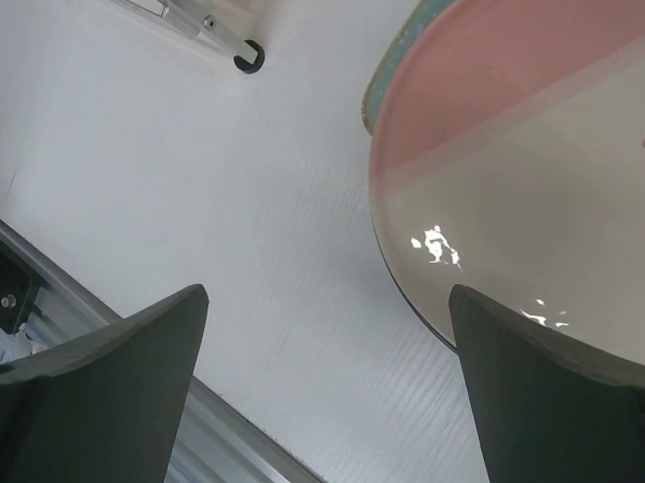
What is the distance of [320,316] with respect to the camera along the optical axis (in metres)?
0.30

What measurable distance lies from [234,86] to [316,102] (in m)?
0.07

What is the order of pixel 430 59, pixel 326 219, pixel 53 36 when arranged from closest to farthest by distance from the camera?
pixel 430 59, pixel 326 219, pixel 53 36

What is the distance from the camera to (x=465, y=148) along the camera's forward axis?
208mm

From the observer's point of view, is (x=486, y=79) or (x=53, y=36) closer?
(x=486, y=79)

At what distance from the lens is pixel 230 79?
0.34 metres

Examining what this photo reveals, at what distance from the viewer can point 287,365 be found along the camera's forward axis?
0.31 meters

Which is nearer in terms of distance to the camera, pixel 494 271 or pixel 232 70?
pixel 494 271

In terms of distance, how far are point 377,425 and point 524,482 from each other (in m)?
0.21

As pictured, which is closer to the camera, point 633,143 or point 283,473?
point 633,143

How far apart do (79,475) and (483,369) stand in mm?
100

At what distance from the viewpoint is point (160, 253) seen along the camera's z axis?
0.36 meters

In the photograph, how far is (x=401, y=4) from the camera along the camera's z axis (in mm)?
284

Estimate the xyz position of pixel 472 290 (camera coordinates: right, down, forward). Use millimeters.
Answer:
(50, 16, 139)

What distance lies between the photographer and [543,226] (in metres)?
0.20

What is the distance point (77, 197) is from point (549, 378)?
0.43 meters

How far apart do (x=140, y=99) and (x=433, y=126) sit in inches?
10.90

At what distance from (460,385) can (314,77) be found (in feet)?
0.77

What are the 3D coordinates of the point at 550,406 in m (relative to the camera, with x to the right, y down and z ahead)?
(0.045, 0.033, 0.082)

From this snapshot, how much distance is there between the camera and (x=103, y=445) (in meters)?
0.08

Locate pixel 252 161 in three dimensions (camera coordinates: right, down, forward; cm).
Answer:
(-5.4, -6.2, 32.8)

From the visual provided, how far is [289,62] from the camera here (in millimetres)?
317

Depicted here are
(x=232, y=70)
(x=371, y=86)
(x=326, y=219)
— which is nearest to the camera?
(x=371, y=86)
